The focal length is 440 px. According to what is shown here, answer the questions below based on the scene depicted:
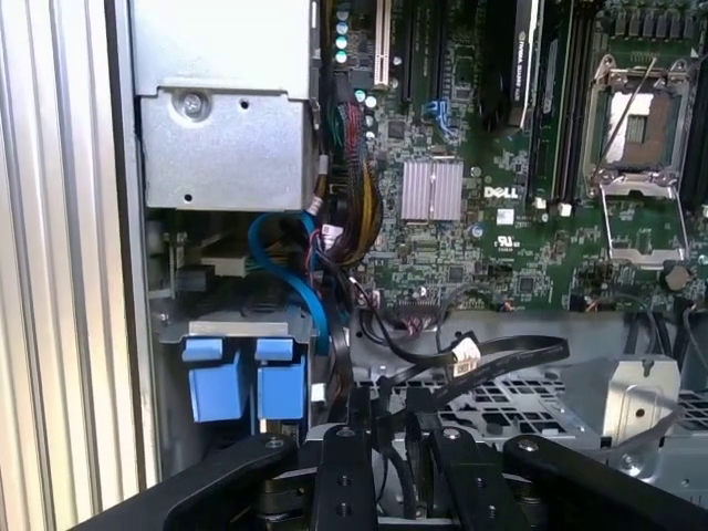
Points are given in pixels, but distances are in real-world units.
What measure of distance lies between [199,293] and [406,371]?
0.174 meters

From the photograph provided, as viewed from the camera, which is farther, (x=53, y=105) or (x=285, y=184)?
(x=53, y=105)

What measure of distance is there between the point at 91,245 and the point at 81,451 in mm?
178

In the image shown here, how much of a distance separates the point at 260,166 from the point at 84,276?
245 millimetres

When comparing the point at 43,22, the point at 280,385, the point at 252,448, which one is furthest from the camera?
the point at 43,22

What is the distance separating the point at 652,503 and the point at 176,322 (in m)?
0.186

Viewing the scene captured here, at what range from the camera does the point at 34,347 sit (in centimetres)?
34.9

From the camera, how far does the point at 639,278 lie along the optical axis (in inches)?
13.68

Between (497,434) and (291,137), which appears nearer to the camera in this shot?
(291,137)

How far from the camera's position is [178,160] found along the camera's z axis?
171 millimetres

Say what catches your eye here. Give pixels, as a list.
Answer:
- black wire [520,354]

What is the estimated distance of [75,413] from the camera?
360 mm

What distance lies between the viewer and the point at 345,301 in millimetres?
260

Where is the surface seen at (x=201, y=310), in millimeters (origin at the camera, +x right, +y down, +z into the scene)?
(-74, 19, 210)

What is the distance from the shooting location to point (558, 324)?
36.3 cm

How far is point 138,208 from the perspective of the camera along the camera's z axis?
0.561 ft

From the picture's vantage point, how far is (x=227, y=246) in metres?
0.256

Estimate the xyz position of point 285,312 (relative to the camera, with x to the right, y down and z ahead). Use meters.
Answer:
(-0.034, 0.021, 0.216)
